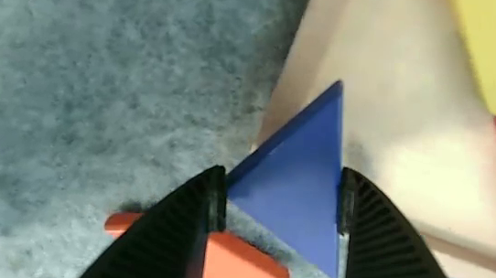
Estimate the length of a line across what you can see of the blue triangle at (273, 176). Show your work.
Physical size ≈ 3.2 cm
Opposite edges: (229, 175), (340, 180)
Size in the image = √((340 - 229)² + (180 - 175)²) = 111 px
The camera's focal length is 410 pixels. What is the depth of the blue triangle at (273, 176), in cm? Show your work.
Depth = focal length × physical size / size in the image = 410 × 3.2 / 111 = 11.8 cm
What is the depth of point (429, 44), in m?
0.121
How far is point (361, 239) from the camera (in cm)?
9.5
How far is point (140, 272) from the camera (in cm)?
8.2
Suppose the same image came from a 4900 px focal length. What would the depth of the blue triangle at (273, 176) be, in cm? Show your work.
Depth = focal length × physical size / size in the image = 4900 × 3.2 / 111 = 141.3 cm
